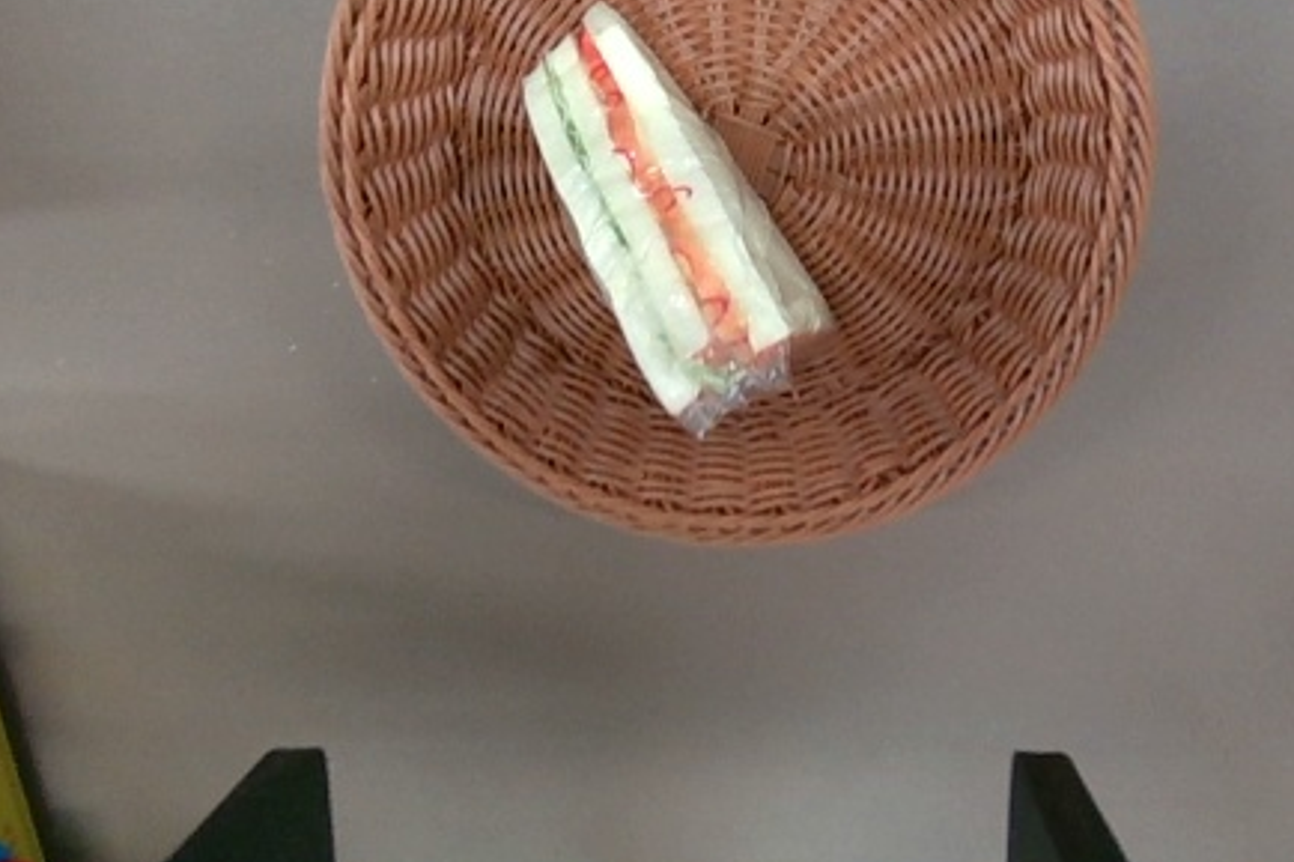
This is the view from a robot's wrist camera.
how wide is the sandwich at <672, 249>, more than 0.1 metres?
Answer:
no
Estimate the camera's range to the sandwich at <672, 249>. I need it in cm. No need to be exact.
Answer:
Maybe 37 centimetres.
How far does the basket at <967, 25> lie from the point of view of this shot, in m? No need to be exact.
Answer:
Around 0.42 metres.
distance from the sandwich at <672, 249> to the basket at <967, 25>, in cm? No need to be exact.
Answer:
roughly 15 centimetres
